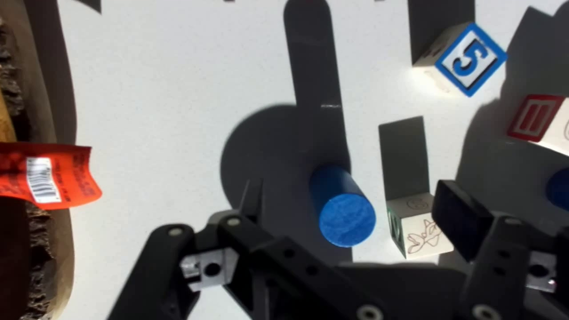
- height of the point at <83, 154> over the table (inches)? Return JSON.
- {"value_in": 2.6}
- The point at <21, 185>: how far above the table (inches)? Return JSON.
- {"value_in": 2.6}
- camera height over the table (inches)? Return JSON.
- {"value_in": 8.3}
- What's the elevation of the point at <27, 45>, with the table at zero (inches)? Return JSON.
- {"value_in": 1.7}
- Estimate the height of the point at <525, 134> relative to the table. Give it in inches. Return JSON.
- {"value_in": 0.6}
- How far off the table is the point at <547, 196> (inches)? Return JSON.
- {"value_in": 0.0}
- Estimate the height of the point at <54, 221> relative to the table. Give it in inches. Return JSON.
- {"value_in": 2.0}
